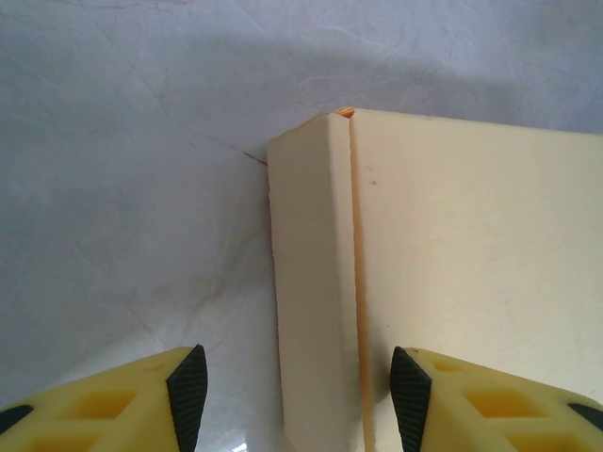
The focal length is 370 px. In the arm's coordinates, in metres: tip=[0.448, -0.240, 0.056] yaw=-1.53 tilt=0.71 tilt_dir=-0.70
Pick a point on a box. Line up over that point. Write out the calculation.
Box: pixel (311, 282)
Spot straight below the gripper: (246, 338)
Error right in the image ≈ 0.010 m
Error up in the image ≈ 0.020 m
Image right, in the arm's axes = (cos(yaw), sin(yaw)) = (cos(-1.53), sin(-1.53)) = (0.041, -0.999)
Image up, in the arm's axes = (-sin(yaw), cos(yaw)) = (0.999, 0.041)
Move = error right · image right + error up · image up = 0.010 · (0.041, -0.999) + 0.020 · (0.999, 0.041) = (0.020, -0.009) m
New position = tip + move = (0.448, -0.240) + (0.020, -0.009) = (0.468, -0.249) m
Length of the move = √(0.020² + (-0.009)²) = 0.022 m
Lined up to begin with (within 0.02 m)? 0.022 ≥ 0.02, so no
